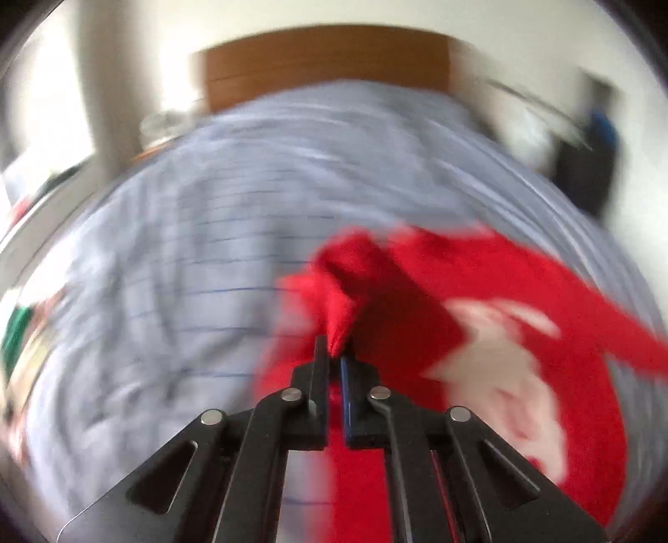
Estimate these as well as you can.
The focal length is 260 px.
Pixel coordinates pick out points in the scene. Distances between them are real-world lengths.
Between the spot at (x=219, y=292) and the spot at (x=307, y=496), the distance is 22 centimetres.
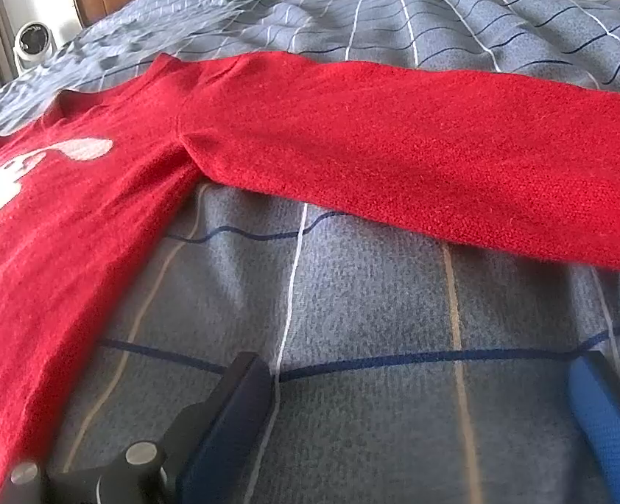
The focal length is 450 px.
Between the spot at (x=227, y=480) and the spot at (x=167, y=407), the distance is 3 centimetres.
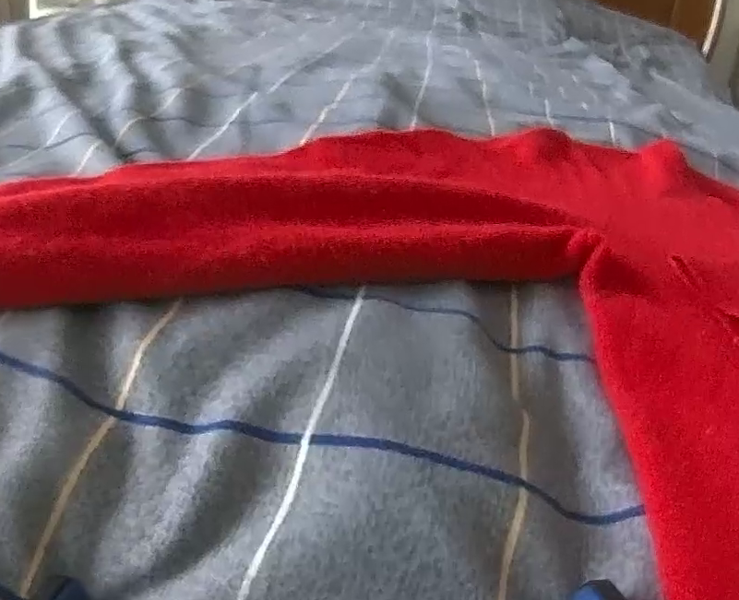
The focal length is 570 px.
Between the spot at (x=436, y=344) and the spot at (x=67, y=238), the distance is 10 centimetres.
